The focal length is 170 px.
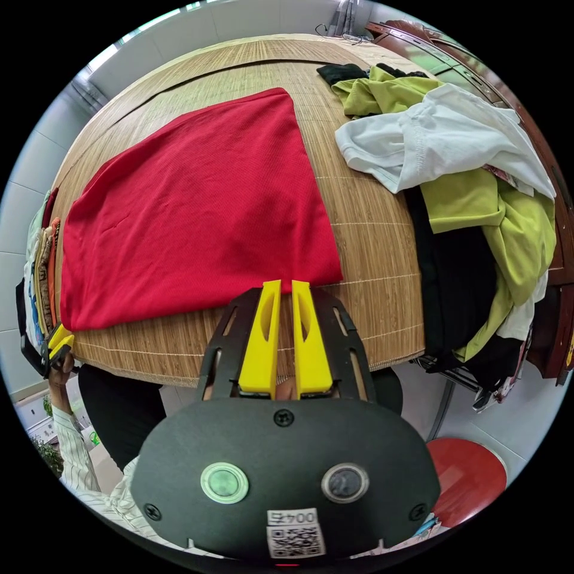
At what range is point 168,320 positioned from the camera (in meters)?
0.19

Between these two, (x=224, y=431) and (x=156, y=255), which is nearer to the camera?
(x=224, y=431)

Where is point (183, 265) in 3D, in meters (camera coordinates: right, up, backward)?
(-0.133, 0.033, -0.187)

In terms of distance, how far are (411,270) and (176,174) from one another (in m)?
0.39

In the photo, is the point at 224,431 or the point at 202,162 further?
the point at 202,162

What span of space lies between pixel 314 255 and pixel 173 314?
0.19 metres

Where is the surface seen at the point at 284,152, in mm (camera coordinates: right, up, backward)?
(-4, 195, -188)

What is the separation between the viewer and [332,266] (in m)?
0.18

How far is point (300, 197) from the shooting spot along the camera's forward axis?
0.18 metres

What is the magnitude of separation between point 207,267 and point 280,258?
0.291 ft

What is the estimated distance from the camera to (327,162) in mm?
196

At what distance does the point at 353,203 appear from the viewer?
0.642 ft

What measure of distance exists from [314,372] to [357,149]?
28.5 centimetres

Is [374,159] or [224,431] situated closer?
[224,431]

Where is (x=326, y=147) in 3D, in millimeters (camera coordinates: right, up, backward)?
(60, 219, -196)

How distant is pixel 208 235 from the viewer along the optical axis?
0.611ft

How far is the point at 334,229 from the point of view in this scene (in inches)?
7.65

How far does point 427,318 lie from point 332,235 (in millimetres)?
187

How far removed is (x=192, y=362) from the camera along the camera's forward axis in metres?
0.19

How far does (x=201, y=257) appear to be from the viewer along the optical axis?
0.19 metres

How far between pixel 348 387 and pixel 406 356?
0.20 metres
